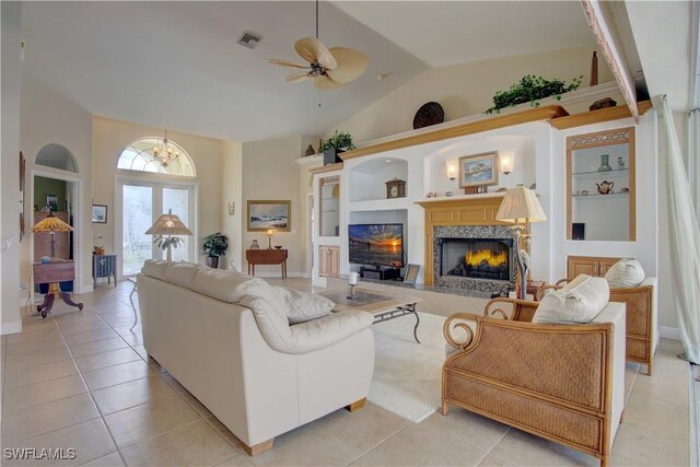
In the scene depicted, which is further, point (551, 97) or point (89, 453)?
point (551, 97)

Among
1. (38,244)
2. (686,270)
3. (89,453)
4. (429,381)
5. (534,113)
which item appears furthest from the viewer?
(38,244)

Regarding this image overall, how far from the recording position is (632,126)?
12.6 ft

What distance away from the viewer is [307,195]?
8.80 m

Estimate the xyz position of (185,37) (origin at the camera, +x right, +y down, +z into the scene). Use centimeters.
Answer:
(-233, -277, 486)

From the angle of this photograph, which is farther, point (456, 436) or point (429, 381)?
point (429, 381)

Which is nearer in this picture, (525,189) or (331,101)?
(525,189)

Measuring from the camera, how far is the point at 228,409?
1.89 m

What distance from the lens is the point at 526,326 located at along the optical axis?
1.83 metres

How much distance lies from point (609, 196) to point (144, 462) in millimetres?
5053

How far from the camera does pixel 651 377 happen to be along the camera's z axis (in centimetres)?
278

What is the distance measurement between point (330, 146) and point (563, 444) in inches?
268

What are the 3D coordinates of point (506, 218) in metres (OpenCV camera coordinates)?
(1.46, -0.14, 3.20)

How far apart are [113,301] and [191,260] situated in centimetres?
361

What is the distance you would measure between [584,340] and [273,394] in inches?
62.4

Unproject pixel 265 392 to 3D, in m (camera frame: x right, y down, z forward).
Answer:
(-0.44, 0.82, 1.77)

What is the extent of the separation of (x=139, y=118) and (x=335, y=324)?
7369 mm

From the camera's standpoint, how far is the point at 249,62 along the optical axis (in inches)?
220

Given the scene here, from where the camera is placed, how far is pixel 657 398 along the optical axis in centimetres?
244

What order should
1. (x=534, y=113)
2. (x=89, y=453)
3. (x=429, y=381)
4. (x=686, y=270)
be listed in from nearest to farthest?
(x=89, y=453), (x=429, y=381), (x=686, y=270), (x=534, y=113)

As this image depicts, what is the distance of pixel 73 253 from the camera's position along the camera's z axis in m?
6.71

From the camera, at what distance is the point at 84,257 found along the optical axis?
6730 millimetres

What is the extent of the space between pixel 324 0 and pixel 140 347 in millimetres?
4518
